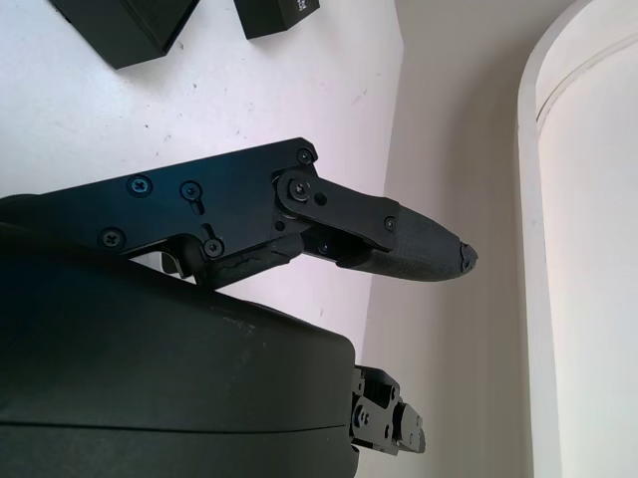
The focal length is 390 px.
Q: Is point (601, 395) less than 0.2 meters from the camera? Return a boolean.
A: False
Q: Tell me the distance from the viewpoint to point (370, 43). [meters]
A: Around 0.625 meters.
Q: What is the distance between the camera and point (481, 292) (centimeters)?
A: Around 53.1 centimeters.
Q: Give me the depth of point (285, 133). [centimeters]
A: Around 38.3 centimeters.
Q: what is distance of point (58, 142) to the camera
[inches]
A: Around 7.3 inches.
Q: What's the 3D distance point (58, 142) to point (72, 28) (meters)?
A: Around 0.058 meters.
